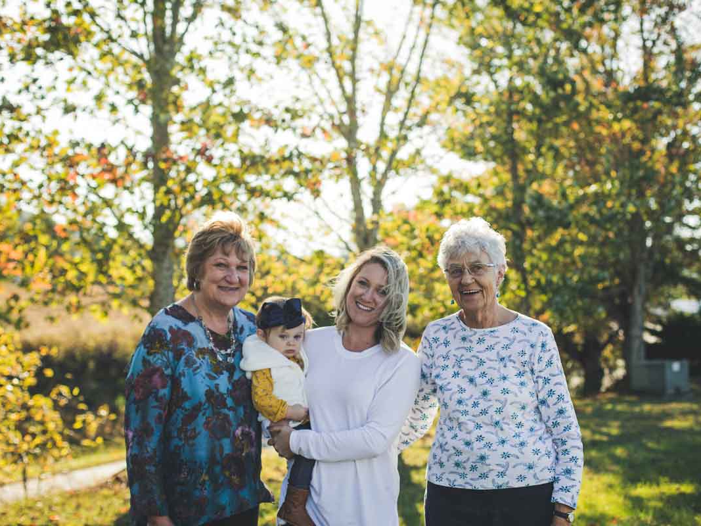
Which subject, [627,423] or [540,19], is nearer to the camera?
[540,19]

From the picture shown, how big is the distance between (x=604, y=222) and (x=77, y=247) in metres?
6.60

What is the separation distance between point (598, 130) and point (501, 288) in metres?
7.34

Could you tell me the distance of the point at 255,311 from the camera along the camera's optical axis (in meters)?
7.97

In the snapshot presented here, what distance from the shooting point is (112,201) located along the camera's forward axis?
6.74 metres

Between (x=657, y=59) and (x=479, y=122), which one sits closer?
(x=479, y=122)

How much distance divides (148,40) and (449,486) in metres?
6.28

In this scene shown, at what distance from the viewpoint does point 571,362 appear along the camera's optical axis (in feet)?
68.6

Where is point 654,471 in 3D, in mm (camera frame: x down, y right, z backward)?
(2502, 3648, -7681)

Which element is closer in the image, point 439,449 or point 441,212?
point 439,449

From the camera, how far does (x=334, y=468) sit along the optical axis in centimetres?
286

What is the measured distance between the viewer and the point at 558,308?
31.9ft

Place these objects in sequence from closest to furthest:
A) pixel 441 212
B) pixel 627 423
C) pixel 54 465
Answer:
1. pixel 441 212
2. pixel 54 465
3. pixel 627 423

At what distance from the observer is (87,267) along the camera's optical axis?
6.77 meters

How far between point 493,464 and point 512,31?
7.26m

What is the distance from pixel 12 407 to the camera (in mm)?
6424

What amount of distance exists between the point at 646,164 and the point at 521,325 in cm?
800

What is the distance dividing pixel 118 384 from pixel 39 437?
1117cm

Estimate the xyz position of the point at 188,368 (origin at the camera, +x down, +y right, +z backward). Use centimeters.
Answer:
(45, -69, -277)

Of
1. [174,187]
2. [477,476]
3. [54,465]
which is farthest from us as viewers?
[54,465]

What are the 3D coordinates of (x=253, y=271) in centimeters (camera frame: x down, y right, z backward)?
(4, -46, -309)

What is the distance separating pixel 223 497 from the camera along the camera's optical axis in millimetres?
2793

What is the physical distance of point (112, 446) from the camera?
43.5 feet
